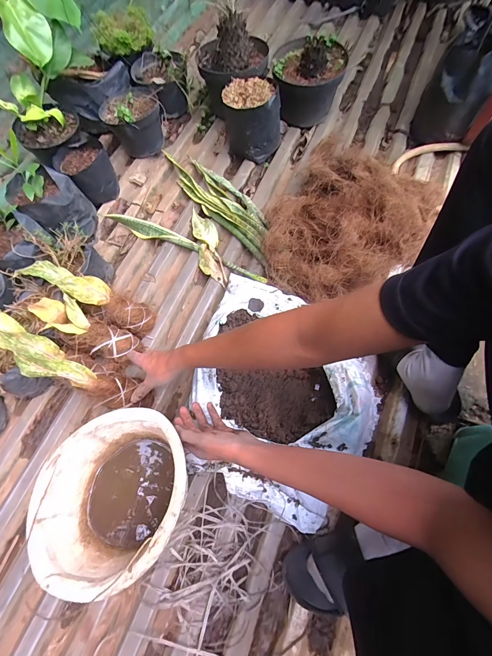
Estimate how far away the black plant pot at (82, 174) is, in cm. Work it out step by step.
Opposite edges: (63, 146), (117, 197)
Real size ≈ 22.0 cm
Apparent size = sqrt((117 - 63)^2 + (197 - 146)^2) = 74 px
Focal length ≈ 310 px
Depth = focal length * real size / apparent size = 310 * 22.0 / 74 = 92.2 cm
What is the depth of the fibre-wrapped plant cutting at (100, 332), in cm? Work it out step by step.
Opposite edges: (63, 348), (148, 306)
Real size ≈ 19.9 cm
Apparent size = sqrt((148 - 63)^2 + (348 - 306)^2) = 95 px
Depth = focal length * real size / apparent size = 310 * 19.9 / 95 = 64.9 cm
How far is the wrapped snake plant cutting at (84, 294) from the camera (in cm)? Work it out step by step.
Opposite edges: (26, 267), (144, 336)
Real size ≈ 30.9 cm
Apparent size = sqrt((144 - 26)^2 + (336 - 267)^2) = 137 px
Depth = focal length * real size / apparent size = 310 * 30.9 / 137 = 69.9 cm
